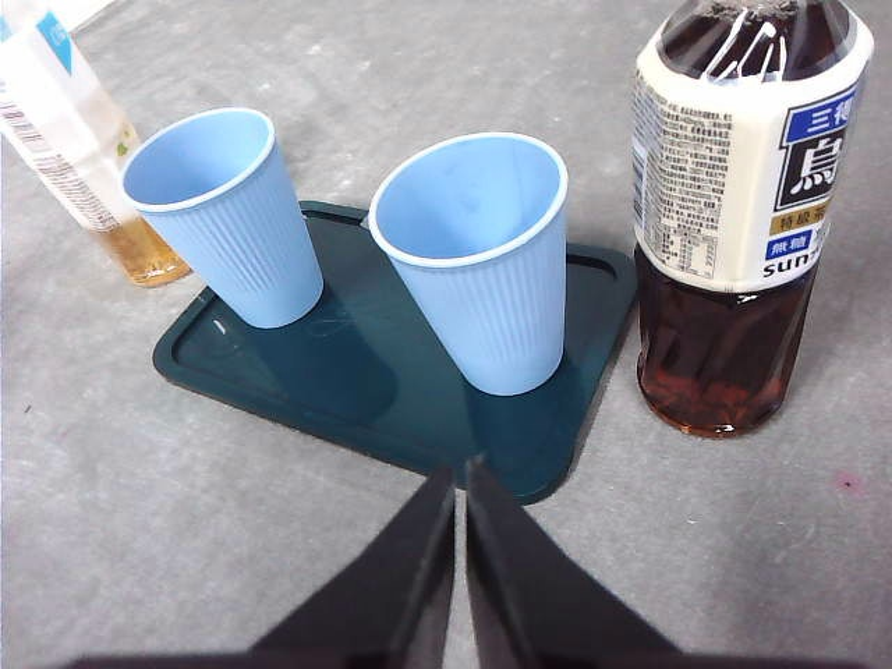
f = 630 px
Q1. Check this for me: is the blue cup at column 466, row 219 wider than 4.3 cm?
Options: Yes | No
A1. Yes

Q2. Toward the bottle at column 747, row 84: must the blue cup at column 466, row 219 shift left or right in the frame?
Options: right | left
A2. right

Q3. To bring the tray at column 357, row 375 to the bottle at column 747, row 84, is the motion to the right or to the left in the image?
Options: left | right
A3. right

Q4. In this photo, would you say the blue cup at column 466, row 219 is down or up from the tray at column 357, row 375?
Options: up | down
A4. up

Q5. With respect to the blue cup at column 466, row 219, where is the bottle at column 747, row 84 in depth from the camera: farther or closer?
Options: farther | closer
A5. closer

